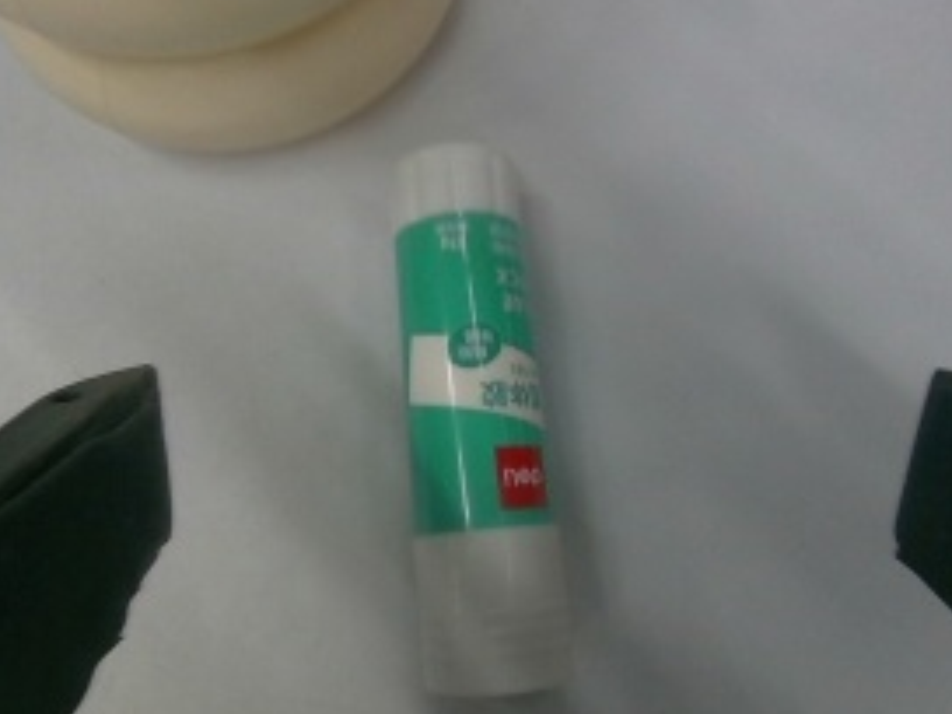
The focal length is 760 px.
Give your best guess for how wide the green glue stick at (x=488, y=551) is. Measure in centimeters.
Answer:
2.2 cm
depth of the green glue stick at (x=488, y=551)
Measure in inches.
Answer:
4.8 in
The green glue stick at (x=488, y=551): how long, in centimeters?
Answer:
9.5 cm
